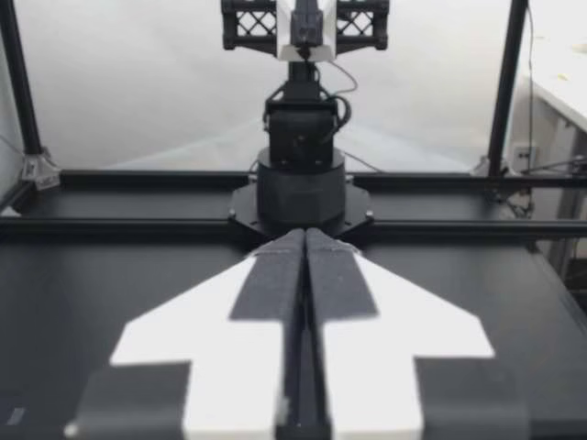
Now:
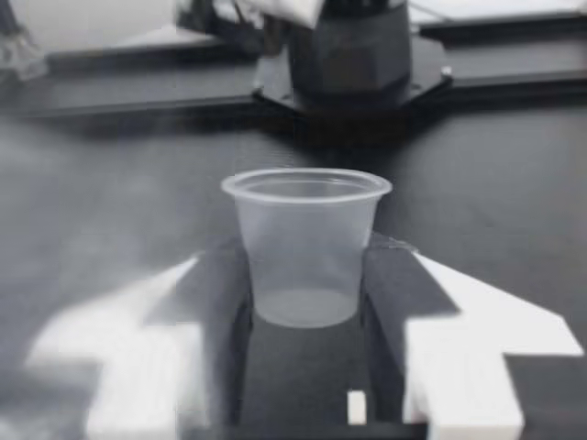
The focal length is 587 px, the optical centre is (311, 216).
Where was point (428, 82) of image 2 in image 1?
[356, 220]
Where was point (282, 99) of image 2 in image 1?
[250, 224]
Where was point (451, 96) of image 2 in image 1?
[371, 232]
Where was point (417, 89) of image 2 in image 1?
[348, 225]
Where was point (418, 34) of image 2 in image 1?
[352, 183]
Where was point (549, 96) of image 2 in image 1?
[439, 237]
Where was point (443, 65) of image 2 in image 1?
[367, 209]
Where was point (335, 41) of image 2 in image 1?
[292, 188]
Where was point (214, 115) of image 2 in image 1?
[197, 232]
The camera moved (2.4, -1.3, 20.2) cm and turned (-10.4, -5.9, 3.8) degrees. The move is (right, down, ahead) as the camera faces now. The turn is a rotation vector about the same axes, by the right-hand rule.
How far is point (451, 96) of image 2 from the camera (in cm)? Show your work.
Match in image 1: (371, 232)
Lens distortion: small
Without the rotation = (371, 232) rotated by (10.4, 5.9, -3.8) degrees = (432, 118)
Parallax in y = 118 - 96 = 22 px
Pixels from centre = 118 - 216 = -98 px
Depth = (focal length * move down - pixels from centre * move ahead) / parallax = (587 * (-1.3) - (-98) * 20.2) / 22 = (-763.1 - (-1979.6)) / 22 = 1216.5 / 22 = 55.3 cm
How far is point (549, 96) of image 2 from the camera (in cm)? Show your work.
Match in image 1: (439, 237)
Lens distortion: small
Without the rotation = (439, 237) rotated by (10.4, 5.9, -3.8) degrees = (504, 118)
Parallax in x = 504 - 549 = -45 px
Pixels from centre = 504 - 311 = 193 px
Depth = (focal length * move right - pixels from centre * move ahead) / parallax = (587 * 2.4 - 193 * 20.2) / (-45) = (1408.8 - 3898.6) / (-45) = -2489.8 / (-45) = 55.3 cm
